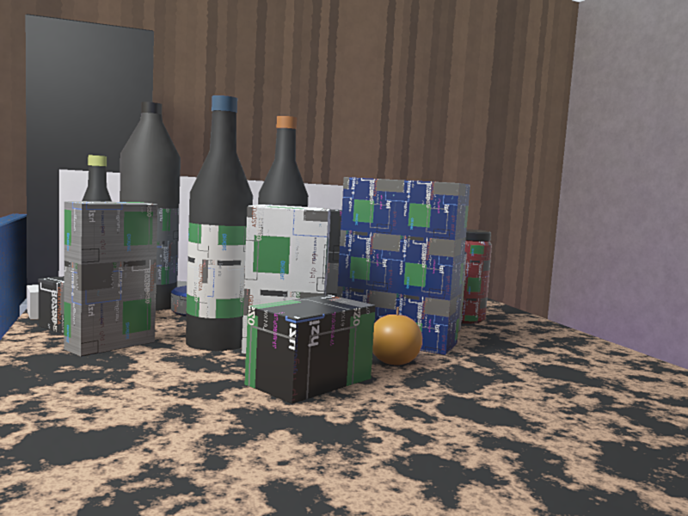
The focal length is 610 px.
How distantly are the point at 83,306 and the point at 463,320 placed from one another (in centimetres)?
55.1

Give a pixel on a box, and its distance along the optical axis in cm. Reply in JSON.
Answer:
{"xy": [309, 346], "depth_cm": 57.3}

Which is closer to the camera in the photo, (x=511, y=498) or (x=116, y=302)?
(x=511, y=498)

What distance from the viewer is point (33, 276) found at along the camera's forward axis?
6.489ft

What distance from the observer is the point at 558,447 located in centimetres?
50.2

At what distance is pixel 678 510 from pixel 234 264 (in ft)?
1.64

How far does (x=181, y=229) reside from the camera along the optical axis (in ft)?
4.64

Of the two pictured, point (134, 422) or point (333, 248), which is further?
point (333, 248)

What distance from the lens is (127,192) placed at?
0.90m

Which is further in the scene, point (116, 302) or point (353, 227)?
point (353, 227)

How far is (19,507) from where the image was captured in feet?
1.21

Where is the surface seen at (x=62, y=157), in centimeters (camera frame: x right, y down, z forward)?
(-91.0, -32.4, 195.9)

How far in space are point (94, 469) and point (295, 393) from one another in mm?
195

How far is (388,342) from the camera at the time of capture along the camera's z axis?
684 millimetres

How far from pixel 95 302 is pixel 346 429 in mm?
337

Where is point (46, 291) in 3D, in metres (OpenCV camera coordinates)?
(-0.381, 0.043, 0.775)

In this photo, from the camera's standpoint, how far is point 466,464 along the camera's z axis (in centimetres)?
46.1

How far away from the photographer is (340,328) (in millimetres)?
605
